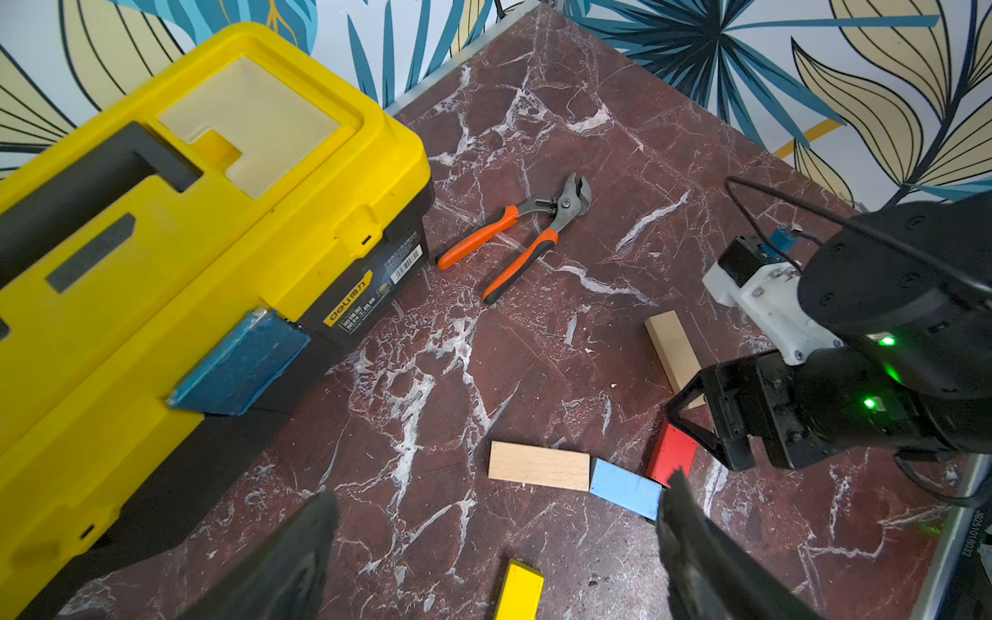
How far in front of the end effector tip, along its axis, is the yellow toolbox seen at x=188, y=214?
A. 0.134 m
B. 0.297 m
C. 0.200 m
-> A. 0.134 m
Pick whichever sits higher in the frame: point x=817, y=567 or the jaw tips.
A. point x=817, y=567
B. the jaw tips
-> B. the jaw tips
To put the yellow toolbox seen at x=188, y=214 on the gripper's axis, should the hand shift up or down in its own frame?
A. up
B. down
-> A. up
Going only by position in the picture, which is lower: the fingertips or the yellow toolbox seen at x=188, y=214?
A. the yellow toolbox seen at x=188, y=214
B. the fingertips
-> B. the fingertips
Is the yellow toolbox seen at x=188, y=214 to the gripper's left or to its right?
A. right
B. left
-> B. left
